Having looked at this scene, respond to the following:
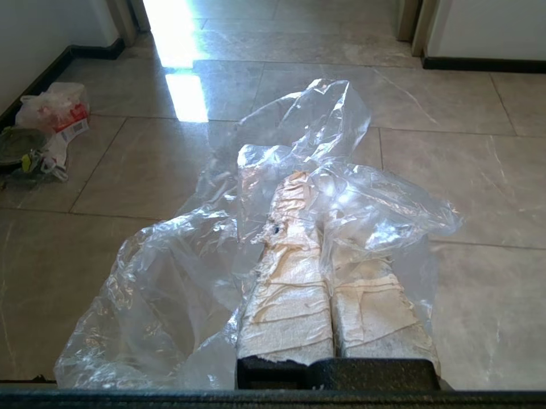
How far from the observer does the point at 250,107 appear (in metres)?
1.228

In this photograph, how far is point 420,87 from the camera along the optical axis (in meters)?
1.254

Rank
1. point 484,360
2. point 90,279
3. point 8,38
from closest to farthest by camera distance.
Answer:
point 484,360 < point 90,279 < point 8,38

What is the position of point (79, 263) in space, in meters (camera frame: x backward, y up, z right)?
(-0.864, -0.137, -0.451)

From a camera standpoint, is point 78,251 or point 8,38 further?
point 8,38

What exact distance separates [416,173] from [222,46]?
0.966 metres

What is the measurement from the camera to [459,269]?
799 mm

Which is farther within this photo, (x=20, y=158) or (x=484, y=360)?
(x=20, y=158)

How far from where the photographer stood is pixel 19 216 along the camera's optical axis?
3.162 ft

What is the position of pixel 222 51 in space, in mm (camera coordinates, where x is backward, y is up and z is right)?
(-1475, 612, -204)

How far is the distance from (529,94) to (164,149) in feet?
3.990

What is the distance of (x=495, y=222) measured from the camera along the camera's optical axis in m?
0.877

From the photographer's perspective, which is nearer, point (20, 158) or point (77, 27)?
point (20, 158)

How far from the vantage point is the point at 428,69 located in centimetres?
132.7

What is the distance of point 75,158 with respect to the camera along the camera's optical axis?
110.3cm

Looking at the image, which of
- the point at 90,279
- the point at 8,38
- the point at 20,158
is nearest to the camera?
the point at 90,279

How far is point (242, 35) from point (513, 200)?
1.218 meters

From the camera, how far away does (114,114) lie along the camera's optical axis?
123.5cm

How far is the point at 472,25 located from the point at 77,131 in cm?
133.3

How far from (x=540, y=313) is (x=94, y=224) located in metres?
1.035

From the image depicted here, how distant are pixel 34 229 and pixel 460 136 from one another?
120.3 centimetres

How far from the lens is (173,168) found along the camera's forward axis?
1.049 metres

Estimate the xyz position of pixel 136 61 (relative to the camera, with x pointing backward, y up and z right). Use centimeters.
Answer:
(-145.9, 56.7, -53.7)
